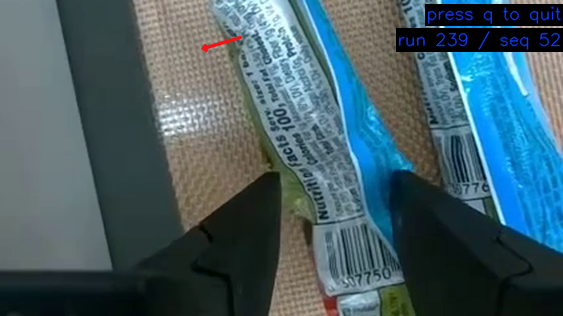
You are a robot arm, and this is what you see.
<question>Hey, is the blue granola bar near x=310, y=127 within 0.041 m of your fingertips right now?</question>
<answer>Yep</answer>
